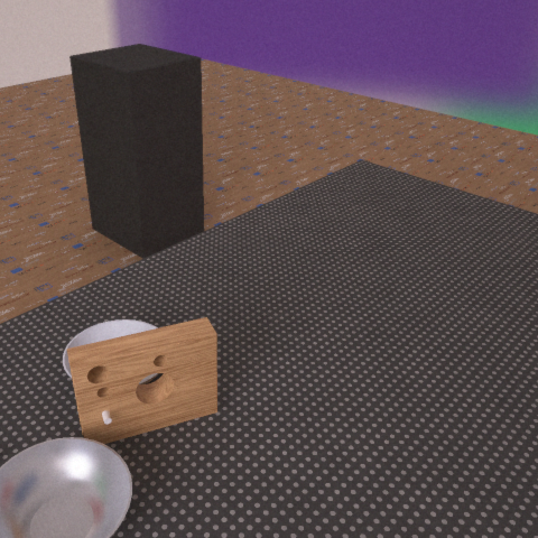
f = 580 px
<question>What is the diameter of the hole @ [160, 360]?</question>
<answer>Approx. 2cm</answer>
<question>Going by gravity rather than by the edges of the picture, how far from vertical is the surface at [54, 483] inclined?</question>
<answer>Approx. 54°</answer>
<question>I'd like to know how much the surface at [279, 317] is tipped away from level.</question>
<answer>Approx. 0°</answer>
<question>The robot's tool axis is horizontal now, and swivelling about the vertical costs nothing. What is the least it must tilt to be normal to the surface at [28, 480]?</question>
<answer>Approx. 42°</answer>
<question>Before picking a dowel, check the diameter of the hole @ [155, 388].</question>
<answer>Approx. 5cm</answer>
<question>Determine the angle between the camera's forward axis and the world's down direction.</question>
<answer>Approx. 58°</answer>
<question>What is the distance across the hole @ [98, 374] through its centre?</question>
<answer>Approx. 3cm</answer>
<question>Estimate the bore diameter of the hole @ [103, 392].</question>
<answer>Approx. 2cm</answer>
